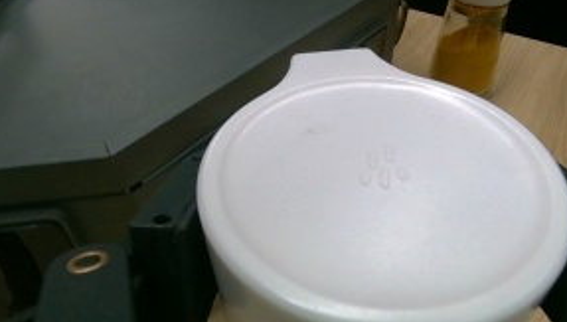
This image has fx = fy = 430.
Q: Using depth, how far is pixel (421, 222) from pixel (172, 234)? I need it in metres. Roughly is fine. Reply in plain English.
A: The distance of pixel (421, 222) from pixel (172, 234) is about 0.04 m.
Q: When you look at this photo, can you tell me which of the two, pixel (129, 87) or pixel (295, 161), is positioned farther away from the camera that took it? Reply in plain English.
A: Looking at pixel (129, 87) and pixel (295, 161), the one further back is pixel (129, 87).
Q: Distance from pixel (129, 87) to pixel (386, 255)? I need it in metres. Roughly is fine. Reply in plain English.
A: A string stretched from pixel (386, 255) to pixel (129, 87) would measure 0.24 m.
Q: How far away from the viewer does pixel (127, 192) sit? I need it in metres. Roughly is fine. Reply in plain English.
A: Pixel (127, 192) sits 0.20 m from the camera.
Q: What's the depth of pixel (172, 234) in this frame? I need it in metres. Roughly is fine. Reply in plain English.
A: The z-distance from the camera to pixel (172, 234) is 0.07 m.
